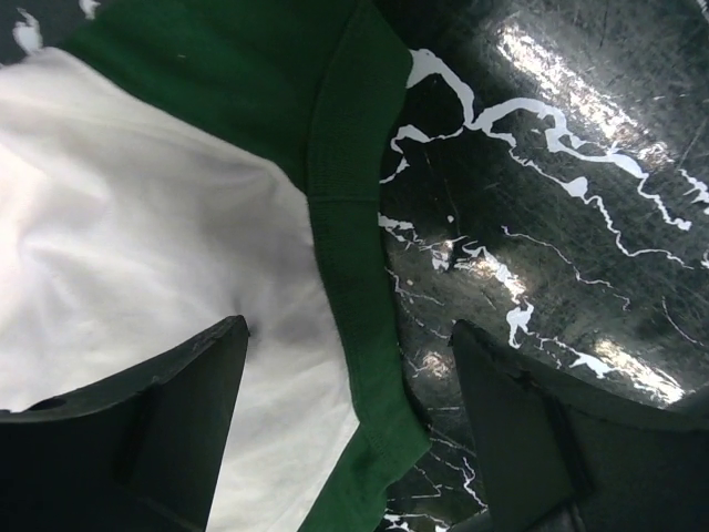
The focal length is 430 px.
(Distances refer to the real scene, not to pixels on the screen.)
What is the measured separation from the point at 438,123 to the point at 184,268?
10.0 centimetres

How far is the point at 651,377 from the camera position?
17.8 cm

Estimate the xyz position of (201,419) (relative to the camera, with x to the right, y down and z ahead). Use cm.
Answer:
(-4.1, 3.9, 11.3)

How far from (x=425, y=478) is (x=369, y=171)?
17.6 centimetres

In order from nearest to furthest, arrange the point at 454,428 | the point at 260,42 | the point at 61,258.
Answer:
1. the point at 260,42
2. the point at 61,258
3. the point at 454,428

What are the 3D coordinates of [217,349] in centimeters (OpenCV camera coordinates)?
(-4.0, 2.3, 12.4)

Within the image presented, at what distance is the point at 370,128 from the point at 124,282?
0.103m

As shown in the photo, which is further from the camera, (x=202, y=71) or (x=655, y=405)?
(x=655, y=405)

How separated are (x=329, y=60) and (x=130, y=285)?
10.4cm

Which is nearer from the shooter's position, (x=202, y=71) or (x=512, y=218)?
(x=202, y=71)

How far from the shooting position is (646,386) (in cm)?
18.1

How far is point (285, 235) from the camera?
155 millimetres

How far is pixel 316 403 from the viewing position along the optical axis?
17.7cm

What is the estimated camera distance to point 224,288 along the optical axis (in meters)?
0.154

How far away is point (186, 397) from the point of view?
0.102 meters

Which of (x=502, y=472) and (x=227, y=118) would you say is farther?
(x=227, y=118)

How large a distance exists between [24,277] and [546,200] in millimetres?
194

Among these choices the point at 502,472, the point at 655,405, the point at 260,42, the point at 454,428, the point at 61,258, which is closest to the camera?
the point at 502,472

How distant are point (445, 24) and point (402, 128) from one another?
1.29 inches

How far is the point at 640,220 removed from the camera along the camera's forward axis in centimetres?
14.7

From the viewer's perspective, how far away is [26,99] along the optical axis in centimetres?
13.2

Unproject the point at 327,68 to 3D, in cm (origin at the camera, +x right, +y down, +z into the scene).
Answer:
(-0.9, -6.1, 12.9)

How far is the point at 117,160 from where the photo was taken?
139mm
